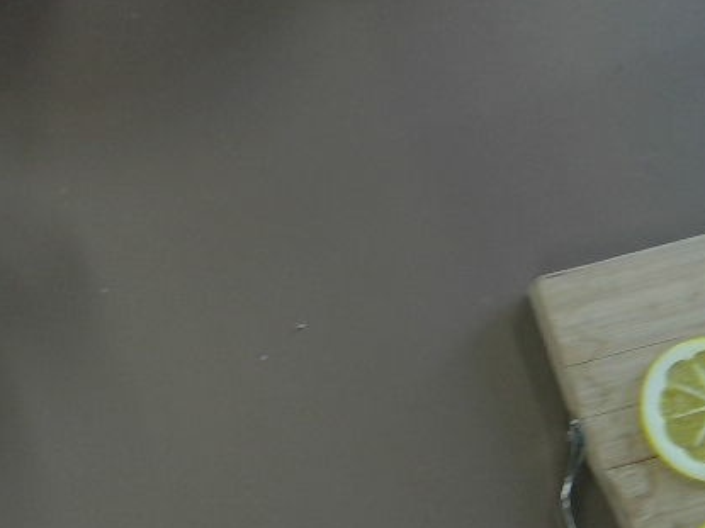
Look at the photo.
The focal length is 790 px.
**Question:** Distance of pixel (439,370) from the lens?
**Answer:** About 350 millimeters

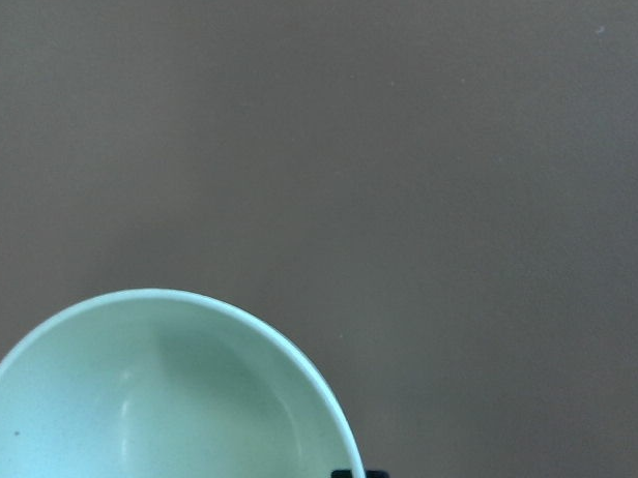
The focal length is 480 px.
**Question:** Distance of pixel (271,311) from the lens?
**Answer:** About 216 millimeters

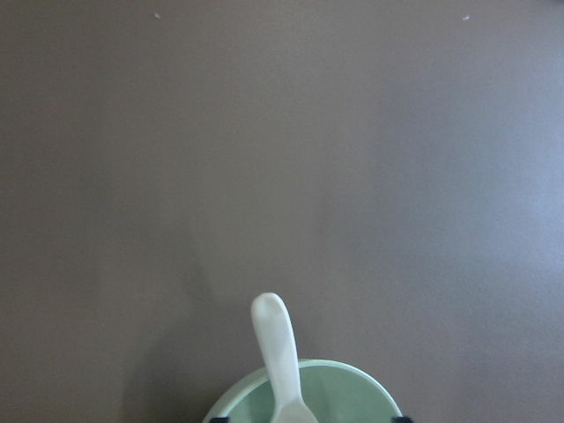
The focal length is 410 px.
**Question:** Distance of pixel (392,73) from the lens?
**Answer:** About 334 millimeters

